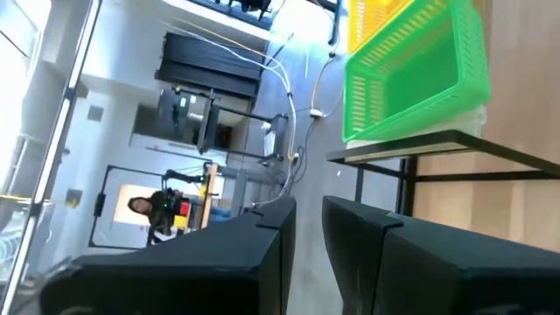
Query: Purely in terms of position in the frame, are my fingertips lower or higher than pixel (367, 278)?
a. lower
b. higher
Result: b.
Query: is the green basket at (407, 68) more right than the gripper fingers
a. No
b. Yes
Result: b.
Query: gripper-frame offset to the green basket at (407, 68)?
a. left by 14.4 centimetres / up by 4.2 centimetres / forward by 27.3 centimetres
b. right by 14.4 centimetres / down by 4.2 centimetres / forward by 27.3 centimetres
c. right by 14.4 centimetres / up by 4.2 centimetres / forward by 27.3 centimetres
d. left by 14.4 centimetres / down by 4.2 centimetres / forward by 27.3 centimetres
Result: c.
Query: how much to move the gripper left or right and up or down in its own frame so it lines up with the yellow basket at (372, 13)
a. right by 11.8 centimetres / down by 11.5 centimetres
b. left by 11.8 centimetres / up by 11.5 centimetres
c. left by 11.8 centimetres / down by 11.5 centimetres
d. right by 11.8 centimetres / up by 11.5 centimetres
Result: d.
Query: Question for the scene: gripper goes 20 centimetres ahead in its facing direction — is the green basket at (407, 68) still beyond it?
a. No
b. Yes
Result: b.
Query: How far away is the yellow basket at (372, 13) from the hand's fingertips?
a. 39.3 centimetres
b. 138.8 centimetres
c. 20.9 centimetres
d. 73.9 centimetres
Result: a.
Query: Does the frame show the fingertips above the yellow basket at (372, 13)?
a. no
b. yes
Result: a.
